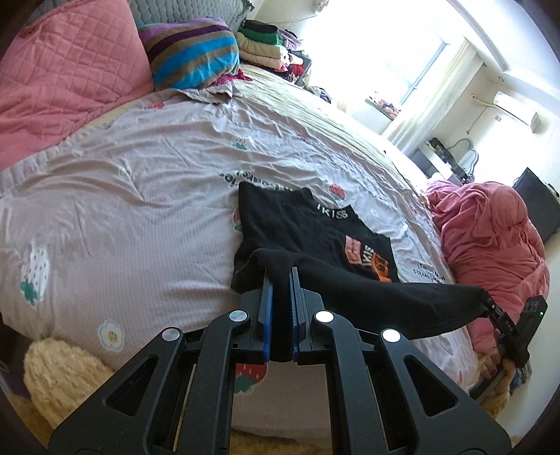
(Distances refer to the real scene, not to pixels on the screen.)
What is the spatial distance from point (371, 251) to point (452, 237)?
1.908ft

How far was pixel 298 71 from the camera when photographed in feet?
6.22

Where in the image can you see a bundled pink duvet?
[496,238]

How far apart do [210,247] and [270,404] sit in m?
0.23

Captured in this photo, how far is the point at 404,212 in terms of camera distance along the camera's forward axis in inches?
29.64

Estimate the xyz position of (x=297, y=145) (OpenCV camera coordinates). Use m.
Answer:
(0.056, -0.248, 0.659)

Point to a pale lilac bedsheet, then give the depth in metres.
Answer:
[139, 195], 0.290 metres

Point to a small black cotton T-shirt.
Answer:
[308,230]

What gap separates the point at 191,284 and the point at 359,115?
3.08m

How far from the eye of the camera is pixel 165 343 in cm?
5.8

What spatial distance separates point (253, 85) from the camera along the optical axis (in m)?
1.00

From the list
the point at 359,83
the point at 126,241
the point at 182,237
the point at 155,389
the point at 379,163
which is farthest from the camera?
the point at 359,83

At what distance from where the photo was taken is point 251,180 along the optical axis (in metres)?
0.45

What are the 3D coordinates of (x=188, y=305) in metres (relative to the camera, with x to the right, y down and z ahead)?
(-0.109, 0.097, 0.227)

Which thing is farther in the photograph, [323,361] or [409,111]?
[409,111]

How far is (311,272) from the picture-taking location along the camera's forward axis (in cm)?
15.4

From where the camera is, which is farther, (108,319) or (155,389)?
(108,319)

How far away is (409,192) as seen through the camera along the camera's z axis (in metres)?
0.90

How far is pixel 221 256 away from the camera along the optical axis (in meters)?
0.30

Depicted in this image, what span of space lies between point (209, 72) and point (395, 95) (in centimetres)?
310.6
